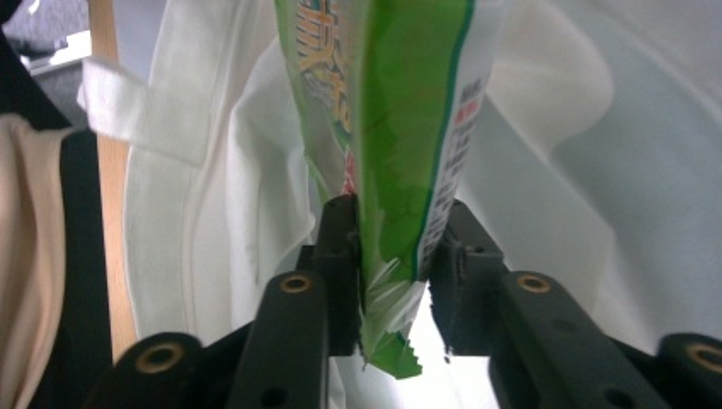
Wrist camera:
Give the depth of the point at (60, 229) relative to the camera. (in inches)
Estimated at 12.7 in.
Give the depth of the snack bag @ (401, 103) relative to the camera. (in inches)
Estimated at 2.1 in.
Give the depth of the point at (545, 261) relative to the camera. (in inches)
Estimated at 7.3 in.
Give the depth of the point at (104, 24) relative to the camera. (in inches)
Estimated at 11.6 in.
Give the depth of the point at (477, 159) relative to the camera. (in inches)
Estimated at 8.4 in.
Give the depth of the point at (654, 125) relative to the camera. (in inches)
Estimated at 5.3 in.
